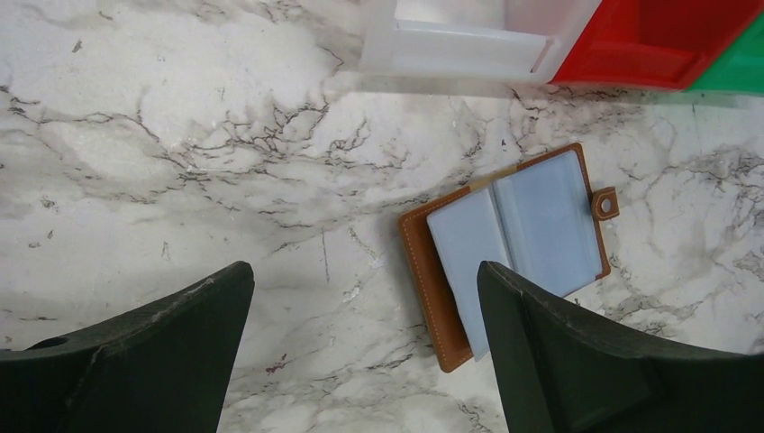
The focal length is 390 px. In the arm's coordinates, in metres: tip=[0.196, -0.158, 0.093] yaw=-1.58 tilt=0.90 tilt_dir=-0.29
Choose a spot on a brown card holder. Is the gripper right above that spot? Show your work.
Brown card holder: pixel (436, 295)
Spot straight below the gripper: (325, 250)
Gap right in the image ≈ 0.064 m
Gap up in the image ≈ -0.027 m
Image right, in the arm's axes = (cos(yaw), sin(yaw)) = (cos(-1.58), sin(-1.58)) = (-0.009, -1.000)
Image up, in the arm's axes = (-sin(yaw), cos(yaw)) = (1.000, -0.009)
Move = gap right · image right + gap up · image up = 0.064 · (-0.009, -1.000) + (-0.027) · (1.000, -0.009) = (-0.028, -0.064) m
Target = tip + move = (0.196, -0.158) + (-0.028, -0.064) = (0.168, -0.222) m
Distance to move = √((-0.028)² + (-0.064)²) = 0.070 m
Lined up (within 0.02 m)? 0.070 ≥ 0.02, so no
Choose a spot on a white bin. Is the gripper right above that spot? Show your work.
White bin: pixel (412, 49)
Spot straight below the gripper: (325, 250)
Gap right in the image ≈ 0.035 m
Gap up in the image ≈ 0.104 m
Image right, in the arm's axes = (cos(yaw), sin(yaw)) = (cos(-1.58), sin(-1.58)) = (-0.009, -1.000)
Image up, in the arm's axes = (-sin(yaw), cos(yaw)) = (1.000, -0.009)
Move = gap right · image right + gap up · image up = 0.035 · (-0.009, -1.000) + 0.104 · (1.000, -0.009) = (0.104, -0.036) m
Target = tip + move = (0.196, -0.158) + (0.104, -0.036) = (0.300, -0.194) m
Distance to move = √(0.104² + (-0.036)²) = 0.110 m
Lined up (within 0.02 m)? 0.110 ≥ 0.02, so no
